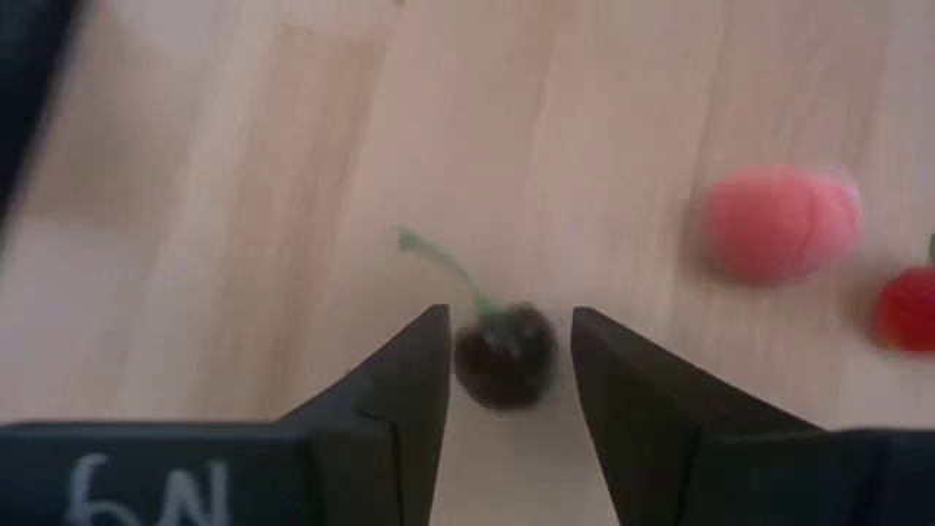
Would a straight-line move of 7 cm from the gripper's fingertips be too short to reach the red strawberry at x=903, y=316?

yep

Keeping the dark cherry where it is, which way must the red strawberry at x=903, y=316 be moved to reach it, right or left?

left

